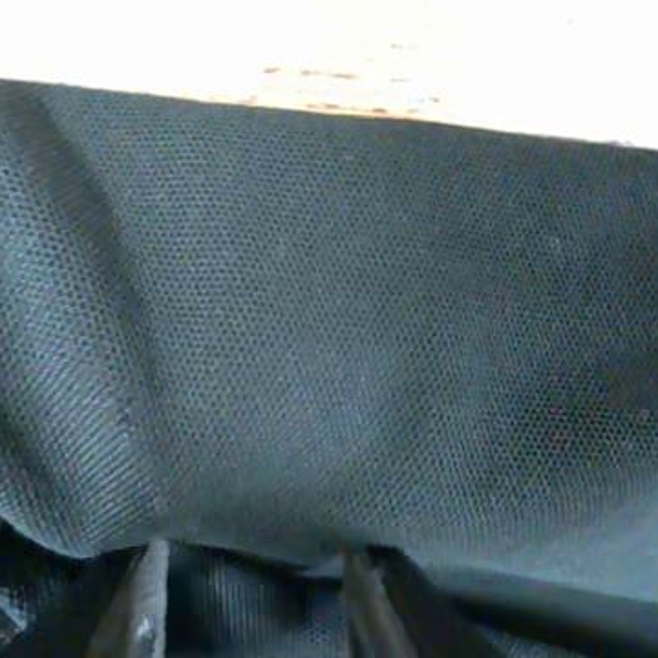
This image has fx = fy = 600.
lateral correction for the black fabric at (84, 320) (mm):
20 left
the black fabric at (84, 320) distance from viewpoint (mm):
72
